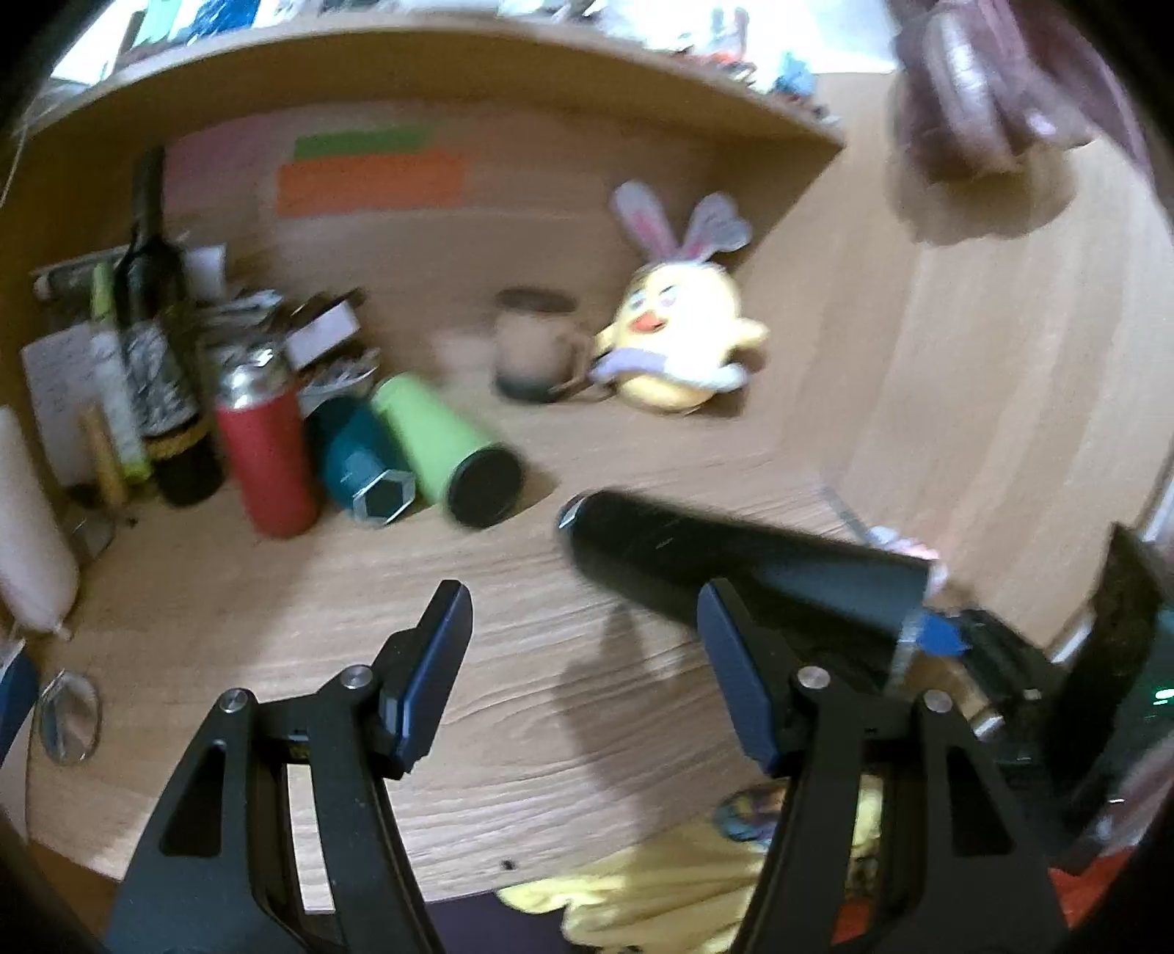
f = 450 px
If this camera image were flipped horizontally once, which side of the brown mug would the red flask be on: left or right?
right
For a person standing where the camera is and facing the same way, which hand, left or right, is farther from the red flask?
right
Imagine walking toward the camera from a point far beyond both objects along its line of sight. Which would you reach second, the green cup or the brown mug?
the green cup
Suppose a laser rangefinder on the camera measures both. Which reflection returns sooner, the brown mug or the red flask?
the red flask
